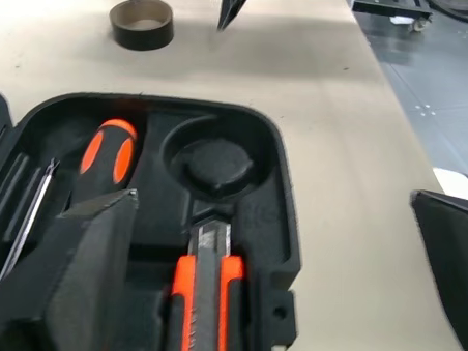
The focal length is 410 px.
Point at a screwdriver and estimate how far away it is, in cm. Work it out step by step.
Pixel: (204, 295)
Opposite edges: (170, 315), (228, 323)
Size in pixels = √((228 - 170)² + (323 - 315)²) = 59 px
Actual size ≈ 2.4 cm
Distance = focal length · actual size / size in pixels = 410 · 2.4 / 59 = 16.7 cm
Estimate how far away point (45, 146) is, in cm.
22.2
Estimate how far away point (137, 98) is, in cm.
23.0
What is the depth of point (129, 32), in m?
0.31
